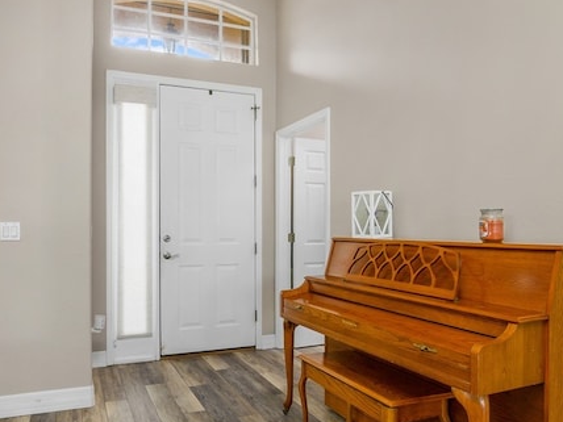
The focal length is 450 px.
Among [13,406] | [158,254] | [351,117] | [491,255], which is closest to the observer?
[491,255]

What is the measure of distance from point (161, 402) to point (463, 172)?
2.34 m

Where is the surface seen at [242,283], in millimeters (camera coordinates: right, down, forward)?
(-377, 695, 4220)

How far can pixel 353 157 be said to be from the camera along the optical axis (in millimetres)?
3246

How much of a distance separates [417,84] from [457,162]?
0.56 meters

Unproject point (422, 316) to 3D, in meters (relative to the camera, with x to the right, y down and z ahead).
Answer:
(0.61, 0.46, 1.97)

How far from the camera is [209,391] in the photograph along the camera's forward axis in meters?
3.12

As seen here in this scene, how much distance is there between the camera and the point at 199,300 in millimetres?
4045

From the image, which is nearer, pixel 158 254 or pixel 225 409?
pixel 225 409

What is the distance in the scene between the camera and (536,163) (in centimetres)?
201

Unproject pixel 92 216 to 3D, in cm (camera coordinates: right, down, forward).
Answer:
(-160, 4, 366)

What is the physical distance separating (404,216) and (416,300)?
82 cm

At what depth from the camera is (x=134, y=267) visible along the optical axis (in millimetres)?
3827

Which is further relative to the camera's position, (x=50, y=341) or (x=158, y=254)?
(x=158, y=254)

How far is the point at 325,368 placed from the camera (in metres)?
2.22

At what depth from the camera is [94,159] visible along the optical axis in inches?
145

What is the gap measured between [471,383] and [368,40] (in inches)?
91.8

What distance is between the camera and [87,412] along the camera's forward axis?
2.71 m

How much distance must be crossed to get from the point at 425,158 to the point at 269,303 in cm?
230

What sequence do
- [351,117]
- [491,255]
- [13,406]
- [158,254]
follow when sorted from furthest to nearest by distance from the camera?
[158,254] > [351,117] > [13,406] > [491,255]

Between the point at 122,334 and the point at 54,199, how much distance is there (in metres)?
1.49

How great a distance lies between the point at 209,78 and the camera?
13.7ft

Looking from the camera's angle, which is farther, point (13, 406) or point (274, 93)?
point (274, 93)
